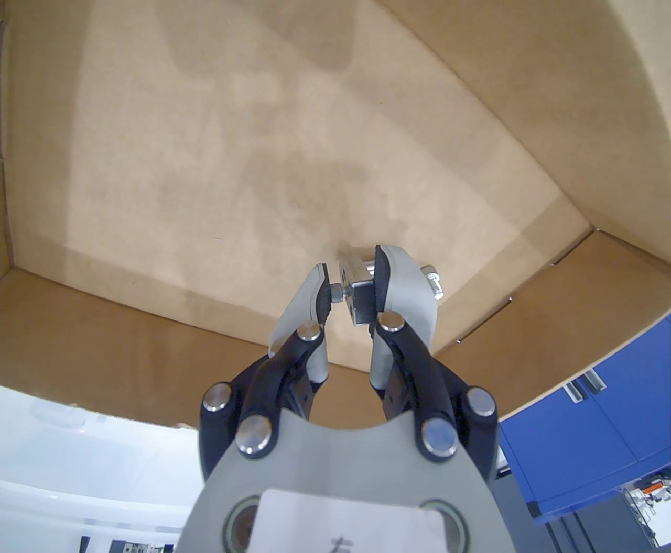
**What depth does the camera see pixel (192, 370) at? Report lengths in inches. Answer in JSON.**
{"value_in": 5.8}

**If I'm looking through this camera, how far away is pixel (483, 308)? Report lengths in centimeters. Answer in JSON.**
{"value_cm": 19.7}

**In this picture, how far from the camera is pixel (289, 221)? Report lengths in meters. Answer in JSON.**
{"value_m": 0.133}

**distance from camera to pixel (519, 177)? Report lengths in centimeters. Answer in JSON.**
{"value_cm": 13.7}

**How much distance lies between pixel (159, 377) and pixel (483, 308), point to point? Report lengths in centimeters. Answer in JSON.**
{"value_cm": 23.2}

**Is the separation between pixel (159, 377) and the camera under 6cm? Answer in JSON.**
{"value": false}

